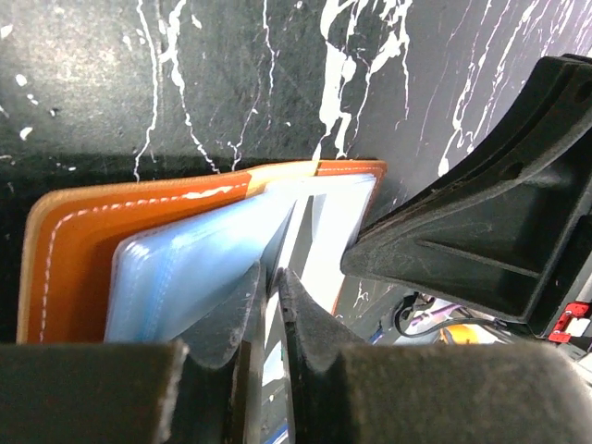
Operator: Q: distance between pixel <42, 400> and the stitched cover seen at <78, 250>? Use a full sentence.
Robot: The Euclidean distance from pixel <42, 400> to the stitched cover seen at <78, 250> measures 0.058 metres.
Operator: Q: distance between pixel <133, 195> and pixel <53, 158>? Use a full sentence.
Robot: The Euclidean distance from pixel <133, 195> to pixel <53, 158> measures 0.018 metres.
Operator: Q: distance between pixel <280, 18> and pixel <354, 45>? Use a full sentence.
Robot: The Euclidean distance from pixel <280, 18> to pixel <354, 45> measures 0.038 metres.
Operator: Q: distance between pixel <207, 357> and pixel <569, 103>? Use a full sentence.
Robot: The Euclidean distance from pixel <207, 357> to pixel <569, 103> measures 0.149 metres.
